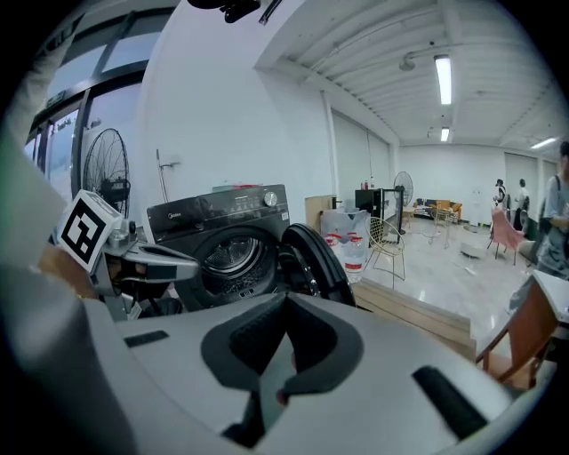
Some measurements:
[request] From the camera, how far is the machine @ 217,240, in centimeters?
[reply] I'd estimate 50.4 cm.
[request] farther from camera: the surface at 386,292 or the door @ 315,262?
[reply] The surface at 386,292, I'd say.
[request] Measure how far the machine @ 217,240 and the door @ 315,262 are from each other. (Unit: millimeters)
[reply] Roughly 396 mm in a straight line.
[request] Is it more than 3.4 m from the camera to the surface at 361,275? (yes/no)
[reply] No.
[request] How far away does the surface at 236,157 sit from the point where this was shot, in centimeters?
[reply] Approximately 117.9 cm.
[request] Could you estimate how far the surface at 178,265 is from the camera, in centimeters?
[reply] Approximately 14.7 cm.
